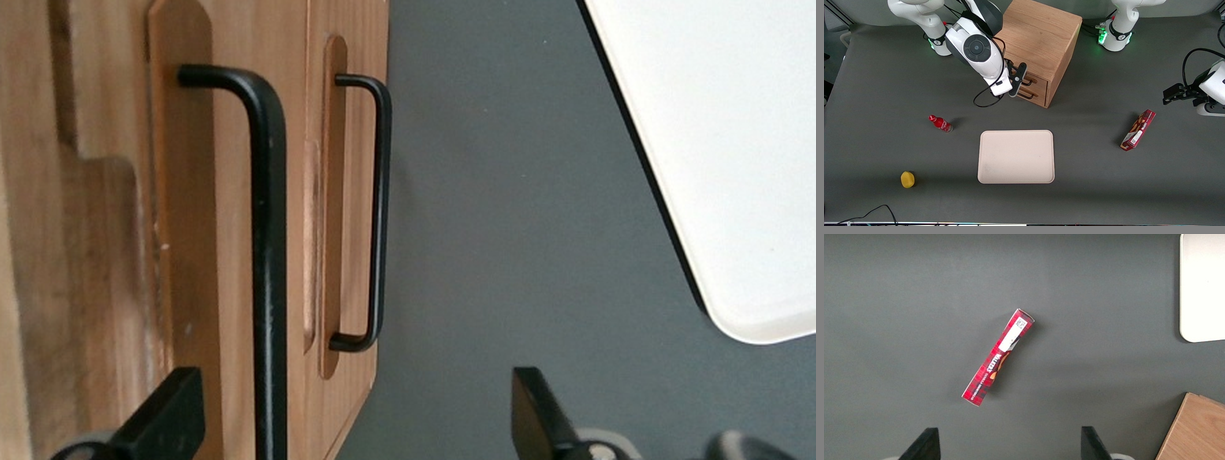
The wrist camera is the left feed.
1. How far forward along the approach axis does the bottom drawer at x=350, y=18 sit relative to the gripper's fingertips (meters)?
About 0.188 m along the axis.
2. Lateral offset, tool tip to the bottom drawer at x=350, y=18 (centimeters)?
About 1.2 cm to the left, I think.
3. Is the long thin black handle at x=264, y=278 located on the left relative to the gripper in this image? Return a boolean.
True
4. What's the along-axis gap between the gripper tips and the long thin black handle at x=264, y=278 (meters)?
0.009 m.
